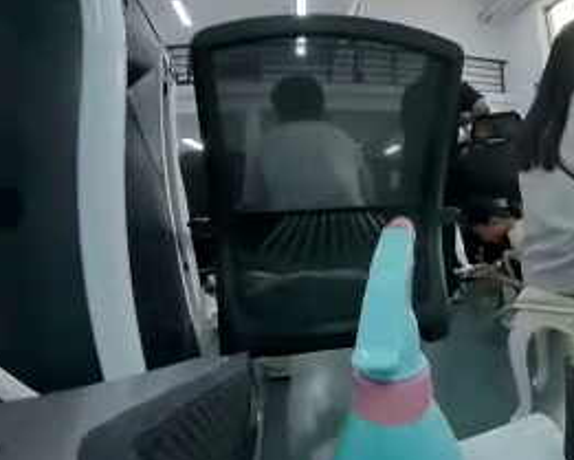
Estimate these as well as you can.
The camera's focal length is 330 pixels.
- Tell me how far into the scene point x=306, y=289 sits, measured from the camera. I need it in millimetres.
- Around 650 mm.
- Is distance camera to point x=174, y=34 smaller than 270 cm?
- No
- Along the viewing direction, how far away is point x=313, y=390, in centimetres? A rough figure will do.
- 113 cm or so.
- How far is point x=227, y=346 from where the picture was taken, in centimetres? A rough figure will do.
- Looks like 63 cm.
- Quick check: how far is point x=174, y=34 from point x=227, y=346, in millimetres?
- Estimated: 6773 mm.
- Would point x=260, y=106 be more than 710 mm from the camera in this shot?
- No
